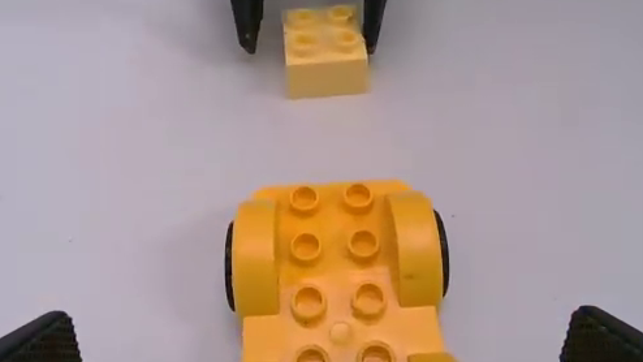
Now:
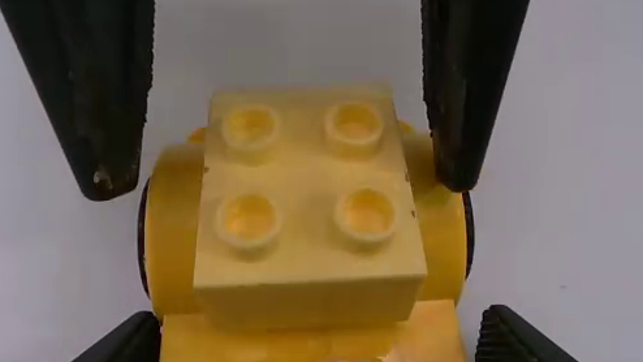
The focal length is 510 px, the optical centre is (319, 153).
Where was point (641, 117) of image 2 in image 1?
[633, 180]
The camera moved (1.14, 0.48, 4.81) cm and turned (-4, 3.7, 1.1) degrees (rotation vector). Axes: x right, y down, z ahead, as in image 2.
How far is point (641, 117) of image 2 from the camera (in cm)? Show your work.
In image 1: (633, 180)
Lens distortion: small
Corrected for the turn = (633, 180) rotated by (4, -3.7, -1.1) degrees = (589, 139)
Parallax in x = 589 − 641 = -52 px
Pixels from centre = 589 − 319 = 270 px
Depth = (focal length × move right − pixels from centre × move ahead) ÷ parallax = (510 × 1.14 − 270 × 4.81) ÷ (-52) = (581.4 − 1298.7) ÷ (-52) = -717.3 ÷ (-52) = 13.8 cm
